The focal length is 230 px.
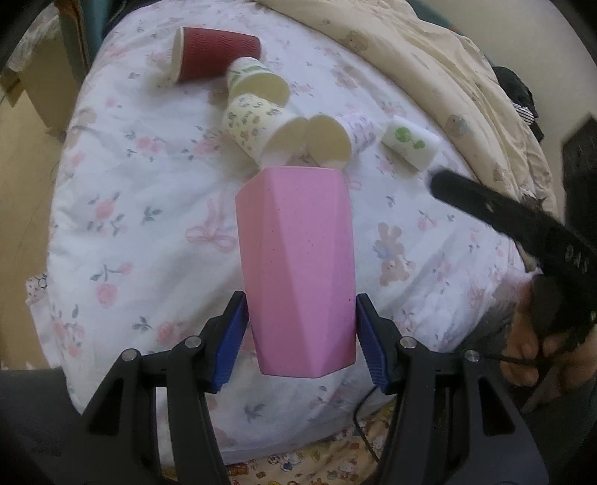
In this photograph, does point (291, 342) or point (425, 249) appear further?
point (425, 249)

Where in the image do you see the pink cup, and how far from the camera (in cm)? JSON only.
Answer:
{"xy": [297, 269], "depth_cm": 9.2}

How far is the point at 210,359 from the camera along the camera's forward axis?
6.8 cm

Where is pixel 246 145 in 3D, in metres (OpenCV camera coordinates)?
(-0.051, -0.090, 0.204)

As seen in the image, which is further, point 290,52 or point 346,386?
point 290,52

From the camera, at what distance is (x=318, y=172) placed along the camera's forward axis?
0.331ft

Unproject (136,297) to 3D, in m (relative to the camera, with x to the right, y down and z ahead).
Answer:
(-0.138, 0.049, 0.153)

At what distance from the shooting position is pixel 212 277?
7.42 inches

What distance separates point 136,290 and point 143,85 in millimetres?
273

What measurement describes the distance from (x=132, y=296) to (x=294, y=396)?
0.165 m

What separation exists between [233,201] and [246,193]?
114 mm

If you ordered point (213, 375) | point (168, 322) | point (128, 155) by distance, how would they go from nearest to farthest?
point (213, 375) < point (168, 322) < point (128, 155)

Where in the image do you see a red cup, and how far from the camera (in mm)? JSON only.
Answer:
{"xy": [215, 52], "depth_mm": 206}

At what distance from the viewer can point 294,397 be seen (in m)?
0.170

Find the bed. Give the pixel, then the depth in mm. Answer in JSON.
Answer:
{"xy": [112, 209], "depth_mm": 166}

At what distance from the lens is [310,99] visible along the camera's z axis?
304 mm

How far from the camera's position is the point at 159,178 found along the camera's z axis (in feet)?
0.642

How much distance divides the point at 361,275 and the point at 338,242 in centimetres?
16.0

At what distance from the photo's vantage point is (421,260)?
0.275m

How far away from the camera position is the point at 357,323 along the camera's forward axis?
0.331ft
